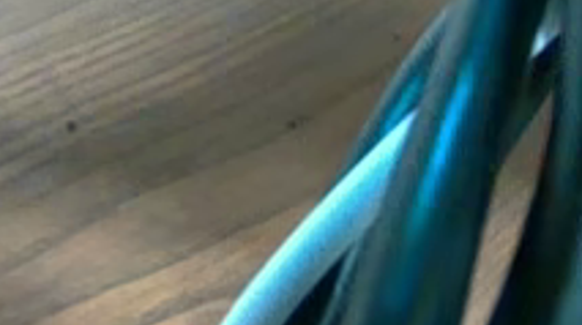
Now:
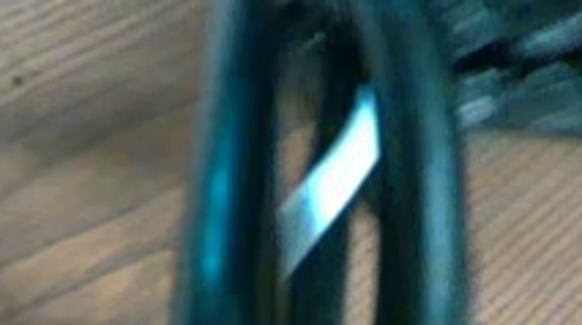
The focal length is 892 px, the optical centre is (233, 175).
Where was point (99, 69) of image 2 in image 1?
[152, 117]
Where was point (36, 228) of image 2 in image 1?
[93, 272]
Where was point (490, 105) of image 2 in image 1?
moved
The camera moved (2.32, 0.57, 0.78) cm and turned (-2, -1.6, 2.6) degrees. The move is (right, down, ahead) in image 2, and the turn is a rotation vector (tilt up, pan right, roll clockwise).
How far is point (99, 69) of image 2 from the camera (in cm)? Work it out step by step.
In image 1: (152, 117)
Lens distortion: small
With the camera's turn undone = (152, 117) rotated by (2, 1.6, -2.6) degrees = (174, 89)
Parallax in x = 174 − 99 = 75 px
Pixels from centre = 174 − 233 = -59 px
Depth = (focal length × move right − pixels from centre × move ahead) ÷ parallax = (892 × 2.32 − (-59) × 0.78) ÷ 75 = (2069.44 − (-46.02)) ÷ 75 = 2115.46 ÷ 75 = 28.2 cm
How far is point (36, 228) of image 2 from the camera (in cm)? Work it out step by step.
In image 1: (93, 272)
Lens distortion: small
With the camera's turn undone = (93, 272) rotated by (2, 1.6, -2.6) degrees = (123, 246)
Parallax in x = 123 − 36 = 87 px
Pixels from centre = 123 − 233 = -110 px
Depth = (focal length × move right − pixels from centre × move ahead) ÷ parallax = (892 × 2.32 − (-110) × 0.78) ÷ 87 = (2069.44 − (-85.8)) ÷ 87 = 2155.24 ÷ 87 = 24.8 cm
